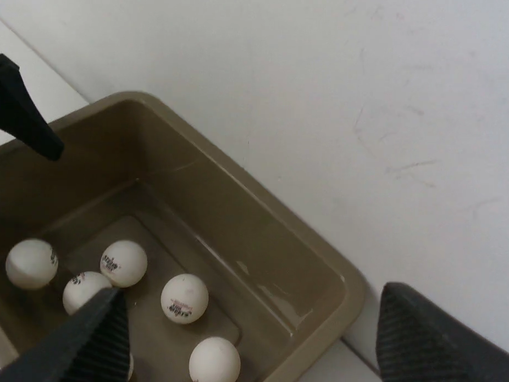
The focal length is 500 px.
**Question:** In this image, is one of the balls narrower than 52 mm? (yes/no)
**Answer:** yes

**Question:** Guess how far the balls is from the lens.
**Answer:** Estimated at 405 mm.

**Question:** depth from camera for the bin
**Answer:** Looks like 392 mm.

